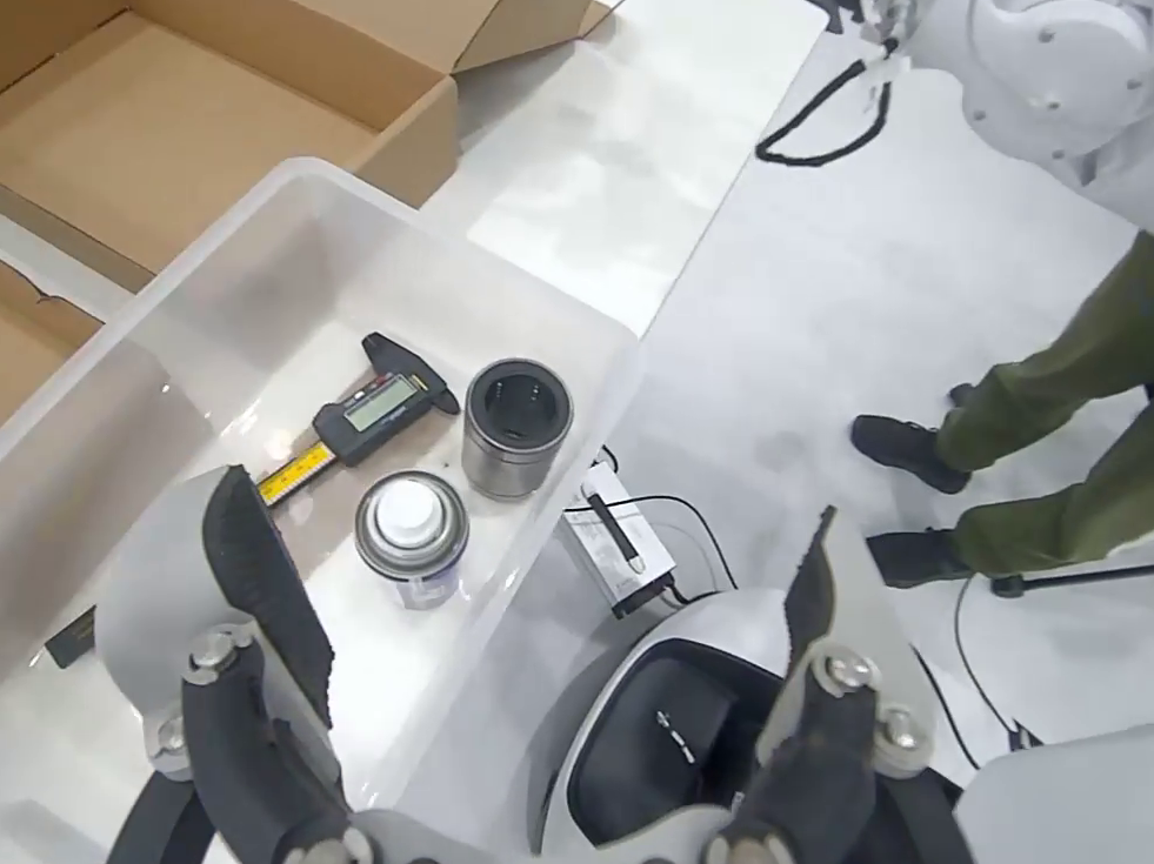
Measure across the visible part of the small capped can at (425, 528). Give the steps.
Actual size ≈ 4.1 cm
Edge pixels: (377, 572), (459, 498)
Apparent size = sqrt((459 - 377)^2 + (572 - 498)^2) = 110 px
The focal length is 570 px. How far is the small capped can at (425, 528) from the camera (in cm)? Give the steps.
Depth = focal length * actual size / apparent size = 570 * 4.1 / 110 = 21.2 cm
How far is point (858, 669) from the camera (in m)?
0.09
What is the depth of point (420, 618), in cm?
29.3
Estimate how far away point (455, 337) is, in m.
0.33
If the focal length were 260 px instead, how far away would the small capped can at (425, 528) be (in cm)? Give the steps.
Depth = focal length * actual size / apparent size = 260 * 4.1 / 110 = 9.7 cm
